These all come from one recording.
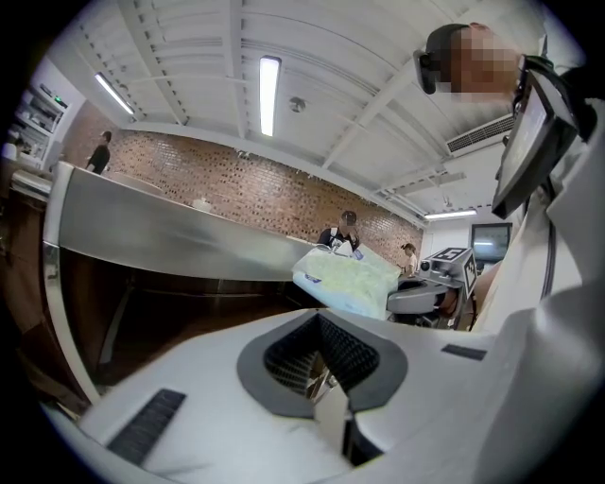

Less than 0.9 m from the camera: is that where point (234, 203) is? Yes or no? no
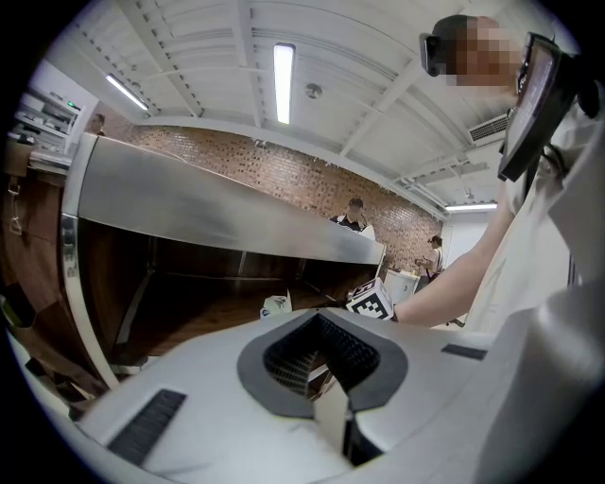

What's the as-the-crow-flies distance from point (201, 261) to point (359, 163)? 2.95 m
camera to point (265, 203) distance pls 0.18 m
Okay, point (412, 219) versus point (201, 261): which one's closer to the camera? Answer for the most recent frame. point (201, 261)
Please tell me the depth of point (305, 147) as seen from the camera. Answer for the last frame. 2.36 m
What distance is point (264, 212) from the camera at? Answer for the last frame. 0.18 m
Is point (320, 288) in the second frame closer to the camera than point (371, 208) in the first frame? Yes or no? yes
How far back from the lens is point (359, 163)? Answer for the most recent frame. 2.52 m
